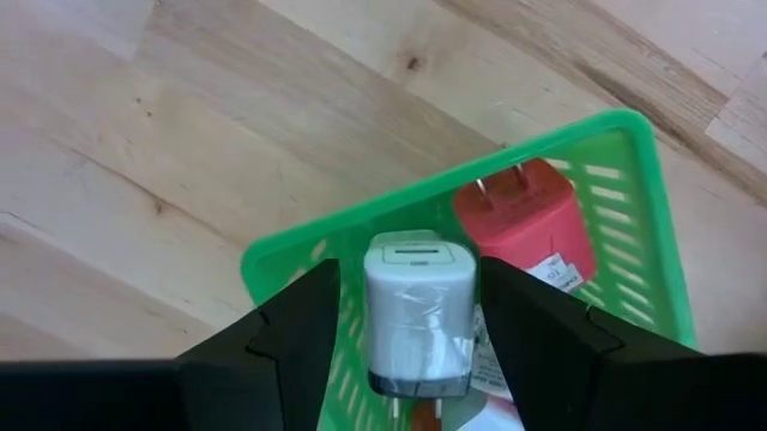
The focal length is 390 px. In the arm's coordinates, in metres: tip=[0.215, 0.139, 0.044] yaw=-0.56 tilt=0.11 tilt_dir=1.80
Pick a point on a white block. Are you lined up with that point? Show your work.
White block: at (418, 313)
Spot straight below the gripper: (418, 278)
Offset right in the image: about 0.000 m
Offset up in the image: about -0.002 m
Image right, in the arm's axes = (cos(yaw), sin(yaw)) = (cos(-0.56), sin(-0.56)) = (0.847, -0.531)
Image up, in the arm's axes = (-sin(yaw), cos(yaw)) = (0.531, 0.847)
Move = offset right * image right + offset up * image up = 0.000 * (0.847, -0.531) + (-0.002) * (0.531, 0.847) = (-0.001, -0.002) m
Target = tip + move = (0.215, 0.139) + (-0.001, -0.002) = (0.214, 0.137) m
Length of the move = sqrt((-0.001)^2 + (-0.002)^2) = 0.002 m
Lined up (within 0.02 m)? 0.002 < 0.02, so yes
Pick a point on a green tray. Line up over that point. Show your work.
Green tray: at (623, 228)
Spot straight below the gripper: (418, 278)
Offset right in the image: about 0.061 m
Offset up in the image: about 0.012 m
Image right, in the arm's axes = (cos(yaw), sin(yaw)) = (cos(-0.56), sin(-0.56)) = (0.847, -0.531)
Image up, in the arm's axes = (-sin(yaw), cos(yaw)) = (0.531, 0.847)
Move = offset right * image right + offset up * image up = 0.061 * (0.847, -0.531) + 0.012 * (0.531, 0.847) = (0.058, -0.022) m
Target = tip + move = (0.215, 0.139) + (0.058, -0.022) = (0.273, 0.117) m
Length of the move = sqrt(0.058^2 + (-0.022)^2) = 0.062 m
Lined up to begin with (within 0.02 m)? 0.062 >= 0.02, so no
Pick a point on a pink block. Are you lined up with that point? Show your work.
Pink block: at (526, 222)
Spot straight below the gripper: (418, 278)
Offset right in the image: about 0.031 m
Offset up in the image: about 0.014 m
Image right, in the arm's axes = (cos(yaw), sin(yaw)) = (cos(-0.56), sin(-0.56)) = (0.847, -0.531)
Image up, in the arm's axes = (-sin(yaw), cos(yaw)) = (0.531, 0.847)
Move = offset right * image right + offset up * image up = 0.031 * (0.847, -0.531) + 0.014 * (0.531, 0.847) = (0.034, -0.005) m
Target = tip + move = (0.215, 0.139) + (0.034, -0.005) = (0.249, 0.134) m
Length of the move = sqrt(0.034^2 + (-0.005)^2) = 0.034 m
Lined up (within 0.02 m)? 0.034 >= 0.02, so no
